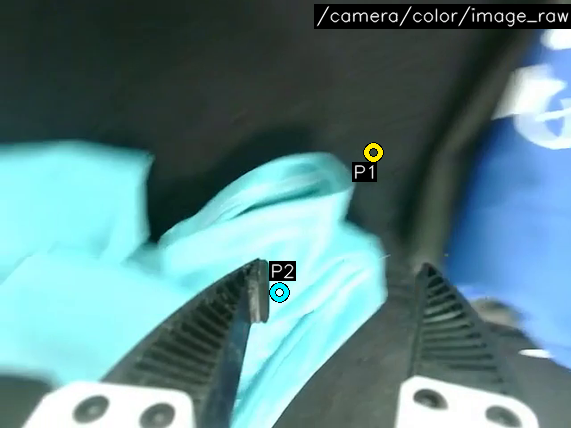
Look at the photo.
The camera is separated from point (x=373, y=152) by 0.226 m.
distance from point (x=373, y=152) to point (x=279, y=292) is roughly 0.094 m
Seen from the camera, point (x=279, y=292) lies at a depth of 0.225 m.
